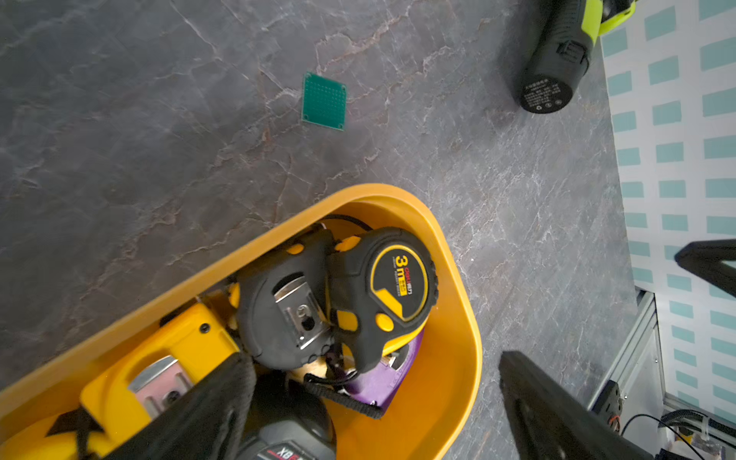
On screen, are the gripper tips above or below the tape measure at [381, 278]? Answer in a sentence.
In the image, the gripper tips are below the tape measure at [381, 278].
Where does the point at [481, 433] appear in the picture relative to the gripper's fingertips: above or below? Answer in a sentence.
The point at [481, 433] appears below the gripper's fingertips in the picture.
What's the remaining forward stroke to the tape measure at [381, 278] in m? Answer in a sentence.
Along the gripper's pointing direction, the tape measure at [381, 278] lies ahead of the fingertips by 0.047 m.
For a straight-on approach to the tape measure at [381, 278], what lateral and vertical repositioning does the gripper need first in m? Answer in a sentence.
Aligning the claw with the tape measure at [381, 278] in the tool frame takes 0.007 m to the right and 0.003 m up.
